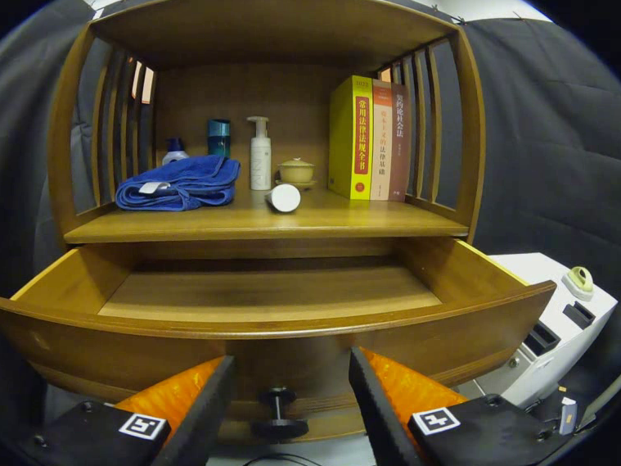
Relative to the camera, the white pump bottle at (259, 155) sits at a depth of 58 cm.
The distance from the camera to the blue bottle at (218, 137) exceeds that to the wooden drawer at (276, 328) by 41 cm.
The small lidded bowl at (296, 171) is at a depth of 56 cm.
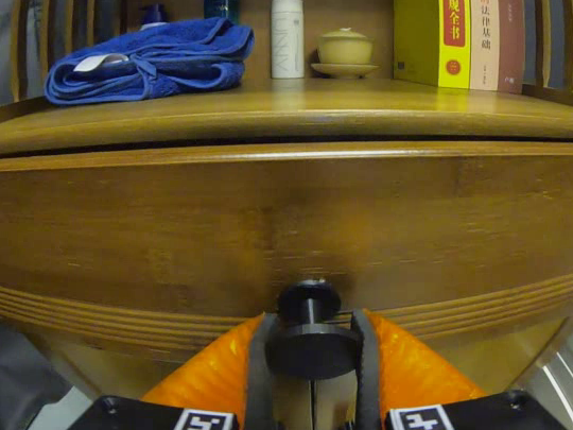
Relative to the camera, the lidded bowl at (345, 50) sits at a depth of 39 cm.
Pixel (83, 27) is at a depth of 34 cm.
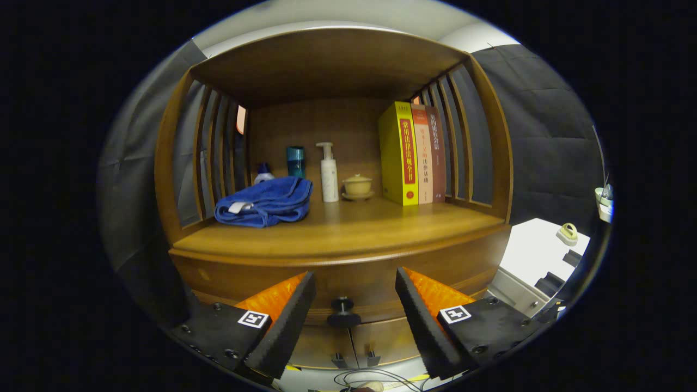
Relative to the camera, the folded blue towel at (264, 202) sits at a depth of 29 cm.
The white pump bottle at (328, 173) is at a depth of 50 cm.
